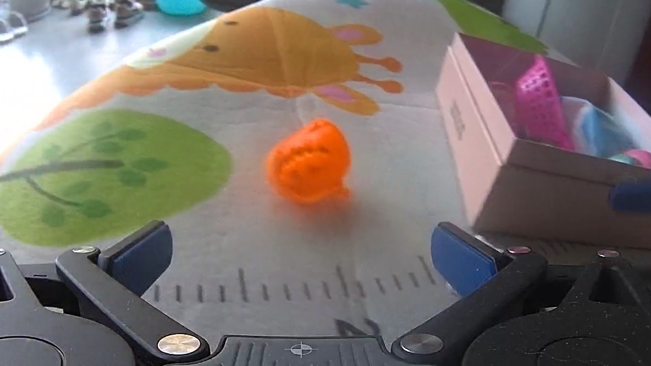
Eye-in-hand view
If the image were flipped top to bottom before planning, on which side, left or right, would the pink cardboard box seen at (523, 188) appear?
right
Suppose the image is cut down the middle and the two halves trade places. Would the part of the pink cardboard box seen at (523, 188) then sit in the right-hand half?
no
